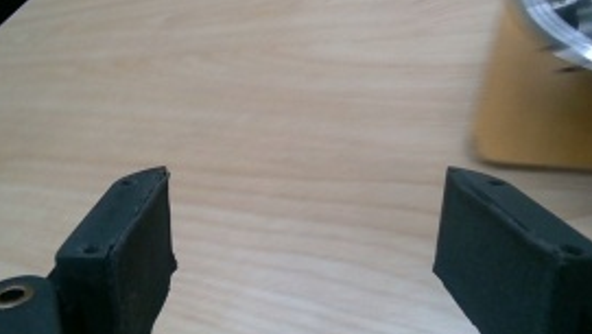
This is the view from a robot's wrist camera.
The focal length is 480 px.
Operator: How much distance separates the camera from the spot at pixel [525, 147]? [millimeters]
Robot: Close to 191 millimeters.
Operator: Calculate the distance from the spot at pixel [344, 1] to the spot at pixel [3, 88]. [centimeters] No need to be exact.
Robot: 34 centimeters
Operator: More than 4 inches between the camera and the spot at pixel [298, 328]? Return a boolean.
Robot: True
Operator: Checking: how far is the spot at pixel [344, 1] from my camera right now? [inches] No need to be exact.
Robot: Its depth is about 12 inches.
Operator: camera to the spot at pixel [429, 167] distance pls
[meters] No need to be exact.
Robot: Looks like 0.20 meters.
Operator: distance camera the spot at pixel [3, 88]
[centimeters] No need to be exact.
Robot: The spot at pixel [3, 88] sits about 44 centimeters away.
